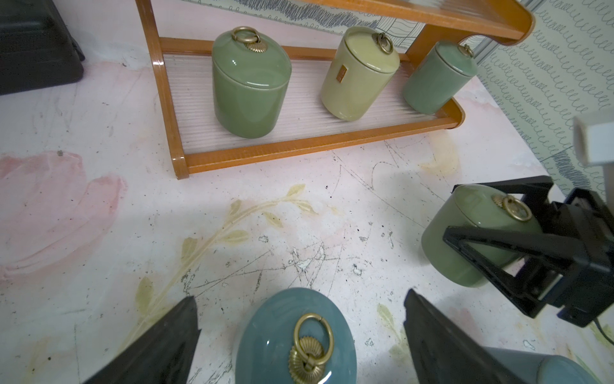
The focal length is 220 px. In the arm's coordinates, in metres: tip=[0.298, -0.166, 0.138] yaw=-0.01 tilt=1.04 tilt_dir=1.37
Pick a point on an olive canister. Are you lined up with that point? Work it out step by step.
Olive canister: pixel (252, 67)
Where the gripper would land, going straight down: (282, 313)
Offset right in the picture ~ -0.040 m
Offset up in the picture ~ 0.178 m
Picture right, in the arm's axes = (cos(yaw), sin(yaw)) = (cos(-0.01), sin(-0.01)) = (1.000, -0.010)
Picture up, in the arm's axes = (-sin(yaw), cos(yaw)) = (0.010, 1.000)
Move = offset right * picture right + offset up * picture up = -0.040 * (1.000, -0.010) + 0.178 * (0.010, 1.000) = (-0.038, 0.178) m
New position = tip + move = (0.298, -0.166) + (-0.038, 0.178) = (0.260, 0.012) m
Distance to move = sqrt((-0.038)**2 + 0.178**2) = 0.182 m
Lined up (within 0.02 m)? 0.182 >= 0.02, so no
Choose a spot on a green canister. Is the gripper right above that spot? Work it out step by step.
Green canister: pixel (446, 69)
Where the gripper would land, going straight down: (282, 313)
Offset right in the picture ~ 0.243 m
Offset up in the picture ~ 0.312 m
Picture right, in the arm's axes = (cos(yaw), sin(yaw)) = (cos(-0.01), sin(-0.01)) = (1.000, -0.010)
Picture up, in the arm's axes = (-sin(yaw), cos(yaw)) = (0.010, 1.000)
Move = offset right * picture right + offset up * picture up = 0.243 * (1.000, -0.010) + 0.312 * (0.010, 1.000) = (0.246, 0.310) m
New position = tip + move = (0.298, -0.166) + (0.246, 0.310) = (0.544, 0.144) m
Distance to move = sqrt(0.246**2 + 0.310**2) = 0.396 m
Lined up (within 0.02 m)? 0.396 >= 0.02, so no
